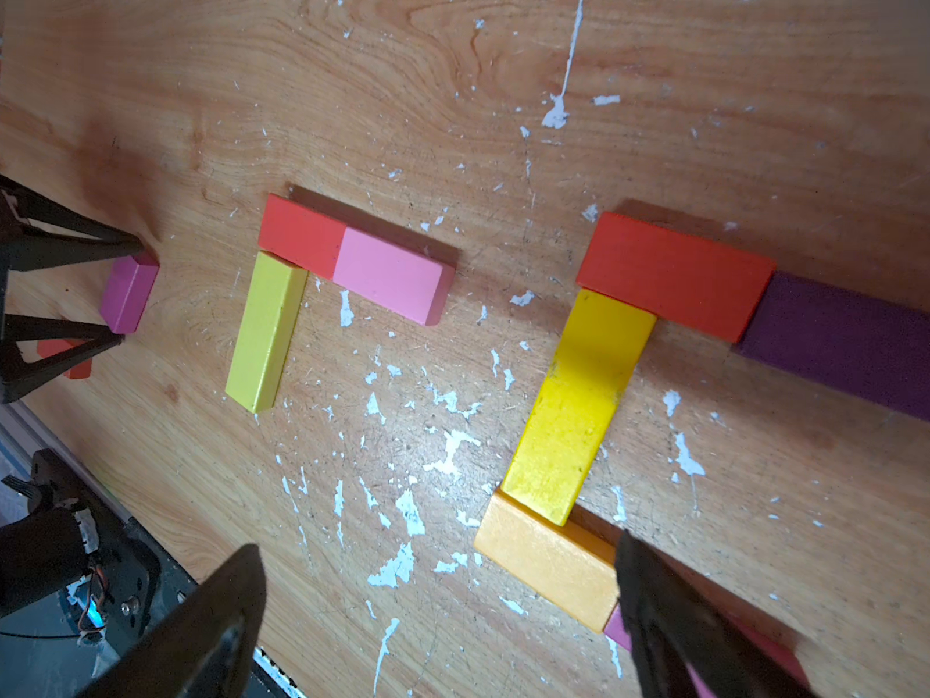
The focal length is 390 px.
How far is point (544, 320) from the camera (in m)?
0.179
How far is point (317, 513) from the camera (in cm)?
24.2
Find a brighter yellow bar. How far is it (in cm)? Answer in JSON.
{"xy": [577, 411], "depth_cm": 16.0}
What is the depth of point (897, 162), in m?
0.128
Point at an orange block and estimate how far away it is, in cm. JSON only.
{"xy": [543, 567], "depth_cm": 16.8}
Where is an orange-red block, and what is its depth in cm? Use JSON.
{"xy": [674, 277], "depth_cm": 14.4}
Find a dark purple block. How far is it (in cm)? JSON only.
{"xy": [866, 349], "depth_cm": 12.3}
